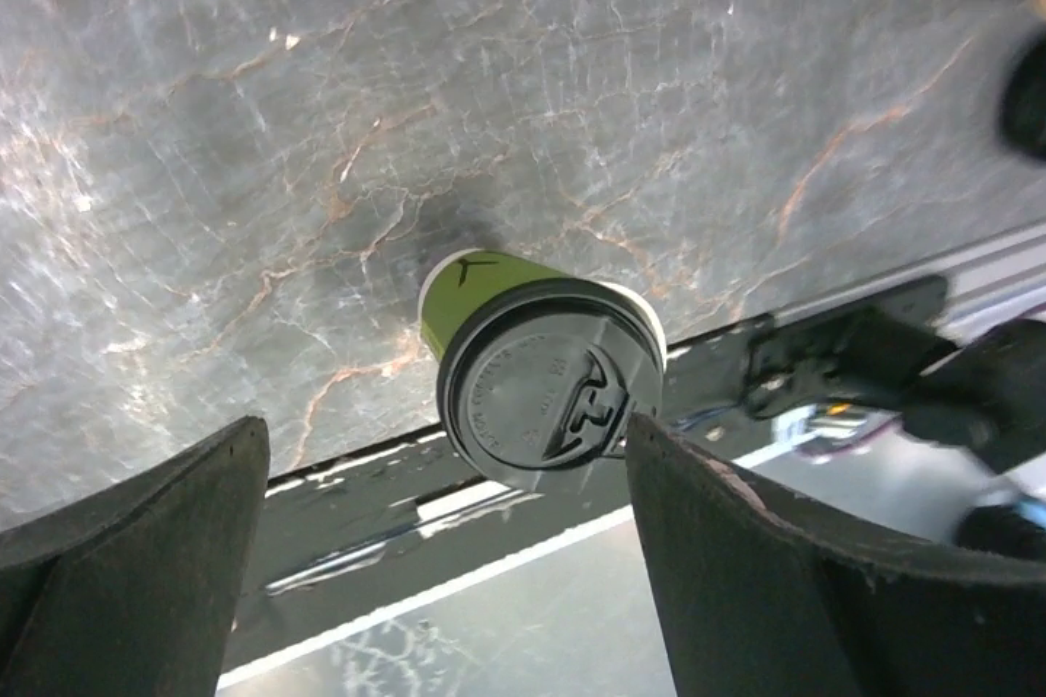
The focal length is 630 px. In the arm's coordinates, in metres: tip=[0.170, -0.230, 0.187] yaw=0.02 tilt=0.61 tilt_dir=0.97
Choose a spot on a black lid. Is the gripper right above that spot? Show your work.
Black lid: at (552, 361)
Spot straight below the gripper: (304, 255)
Gap right in the picture ≈ 0.068 m
Gap up in the picture ≈ -0.020 m
Picture right, in the arm's axes = (cos(yaw), sin(yaw)) = (cos(0.02), sin(0.02)) = (1.000, 0.020)
Picture up, in the arm's axes = (-sin(yaw), cos(yaw)) = (-0.020, 1.000)
Move = gap right × picture right + gap up × picture up = 0.068 × (1.000, 0.020) + (-0.020) × (-0.020, 1.000) = (0.068, -0.019) m
New position = tip + move = (0.170, -0.230) + (0.068, -0.019) = (0.238, -0.249) m
Distance to move = √(0.068² + (-0.019)²) = 0.071 m
Lined up (within 0.02 m)? 0.071 ≥ 0.02, so no
